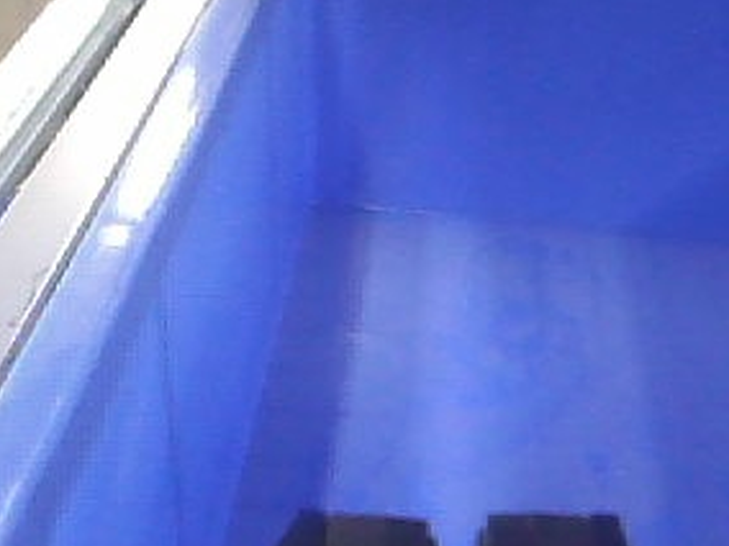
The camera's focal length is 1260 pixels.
Operator: Measure the straight-line distance from point (268, 80) to point (476, 337). Answer in cm. Answer in a sentence.
Robot: Measured in 3D, the distance from point (268, 80) to point (476, 337) is 15.9cm.
Operator: Depth of point (622, 506) from the viewer? Answer in cm. Answer in a sentence.
Robot: The camera sees point (622, 506) at a depth of 49.1cm.
Operator: What is the Euclidean distance between point (8, 303) and point (198, 121)? Answer in cm. Answer in a sentence.
Robot: The distance of point (8, 303) from point (198, 121) is about 19.7cm.
Operator: Given point (198, 121) and point (8, 303), return the one closer to the camera. Answer in a sentence.
Robot: Out of point (198, 121) and point (8, 303), closest to the camera is point (198, 121).
Operator: Would you say point (368, 260) or point (268, 80) is farther from the camera? Answer in a sentence.
Robot: Of point (368, 260) and point (268, 80), the camera is farther from point (368, 260).
